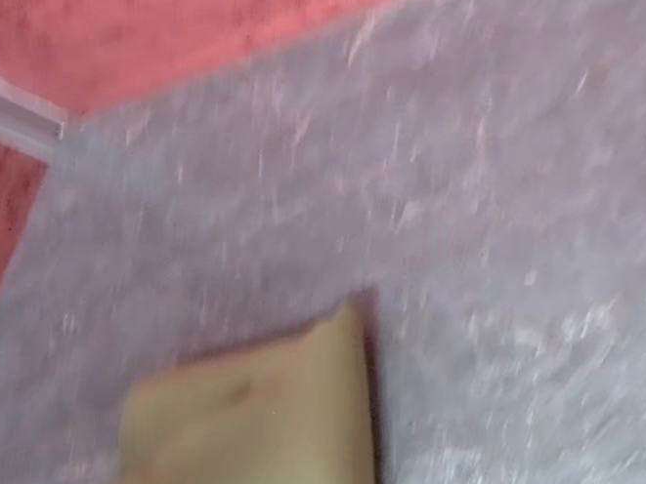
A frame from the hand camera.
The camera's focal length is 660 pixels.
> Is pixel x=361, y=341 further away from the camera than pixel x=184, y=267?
no
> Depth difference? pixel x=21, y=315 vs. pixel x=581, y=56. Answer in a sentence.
Pixel x=21, y=315 sits deeper in the scene than pixel x=581, y=56, by 38.5 centimetres.
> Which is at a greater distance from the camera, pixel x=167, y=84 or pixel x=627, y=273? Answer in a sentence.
Of the pair pixel x=167, y=84 and pixel x=627, y=273, the one farther out is pixel x=167, y=84.
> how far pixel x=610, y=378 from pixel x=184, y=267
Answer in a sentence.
In the real scene, pixel x=610, y=378 and pixel x=184, y=267 are separated by 36.4 centimetres, point to point.
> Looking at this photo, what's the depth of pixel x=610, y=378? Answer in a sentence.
Looking through the camera, pixel x=610, y=378 is about 27.4 centimetres away.
